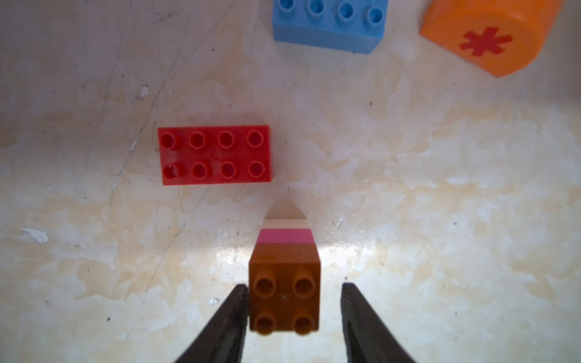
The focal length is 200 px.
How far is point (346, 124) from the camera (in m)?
0.139
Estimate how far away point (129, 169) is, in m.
0.136
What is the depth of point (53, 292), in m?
0.143
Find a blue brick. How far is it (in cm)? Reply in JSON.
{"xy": [336, 24], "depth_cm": 11.4}
